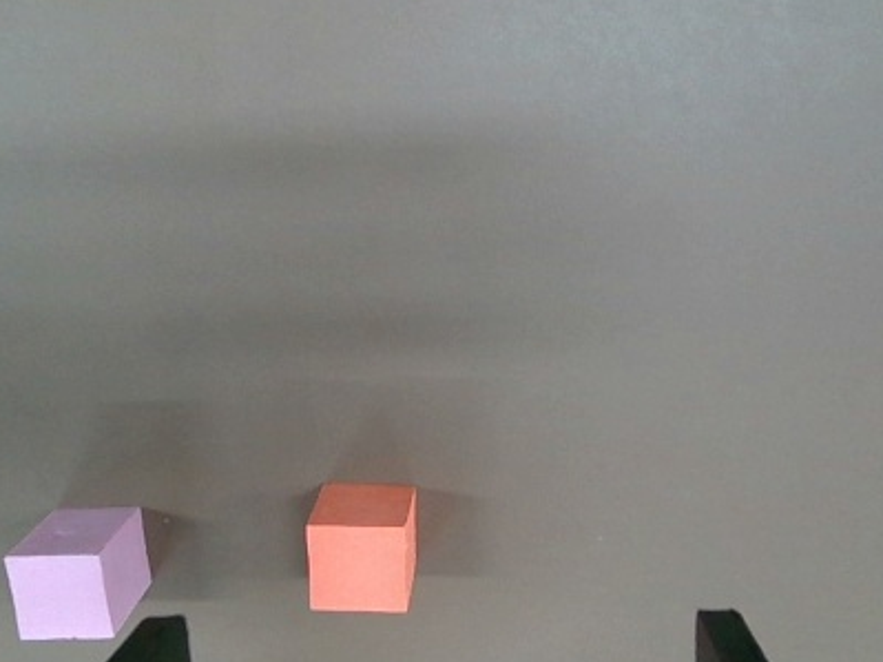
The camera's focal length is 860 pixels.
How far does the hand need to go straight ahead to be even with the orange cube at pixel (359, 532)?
For the fingertips to be even with the orange cube at pixel (359, 532), the arm must advance 35.0 centimetres.
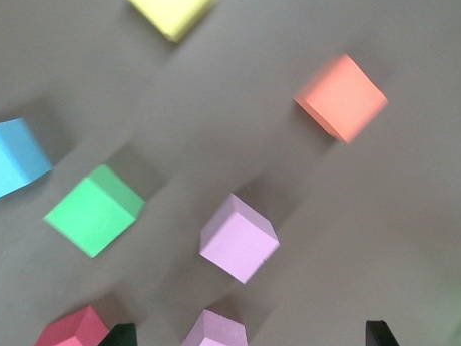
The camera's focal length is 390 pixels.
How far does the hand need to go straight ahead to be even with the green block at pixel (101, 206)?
For the fingertips to be even with the green block at pixel (101, 206), the arm must advance 21.8 centimetres.
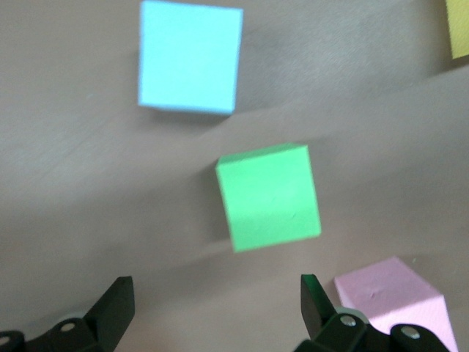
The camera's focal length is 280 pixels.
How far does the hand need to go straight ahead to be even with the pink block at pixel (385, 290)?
For the fingertips to be even with the pink block at pixel (385, 290), the arm must advance 5.9 centimetres.
